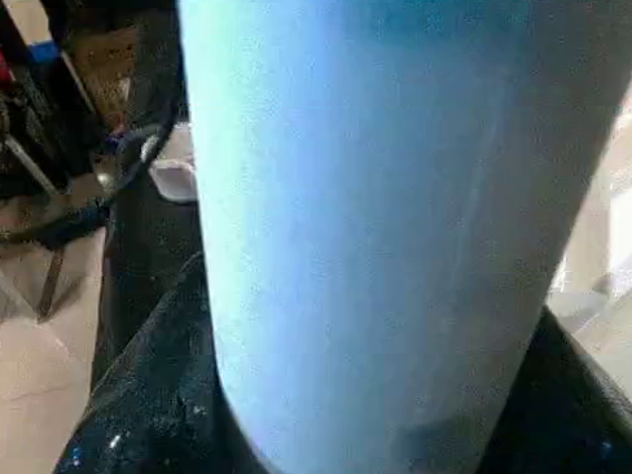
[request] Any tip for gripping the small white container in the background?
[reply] Pinch the rim gently.
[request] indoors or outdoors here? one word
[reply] Indoors
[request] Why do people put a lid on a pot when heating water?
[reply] A lid keeps the heat in, so the water boils sooner.
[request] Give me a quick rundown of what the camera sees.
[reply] A big pale, smooth, tapered object fills the middle of the view, very close to the camera. Behind it there is dark, shiny material and a light-coloured floor. Thin legs and some clutter show at the left, along with a small white container.
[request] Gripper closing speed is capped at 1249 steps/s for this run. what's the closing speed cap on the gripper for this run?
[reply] The gripper closing speed is capped at 1249 steps/s.
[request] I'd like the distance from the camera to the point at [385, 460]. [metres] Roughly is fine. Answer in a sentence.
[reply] That's 0.07 m.
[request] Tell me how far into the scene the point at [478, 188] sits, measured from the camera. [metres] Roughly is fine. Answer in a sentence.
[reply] The camera is 0.05 m from the point at [478, 188].
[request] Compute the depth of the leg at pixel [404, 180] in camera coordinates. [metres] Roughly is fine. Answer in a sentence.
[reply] I'd estimate 0.05 m.
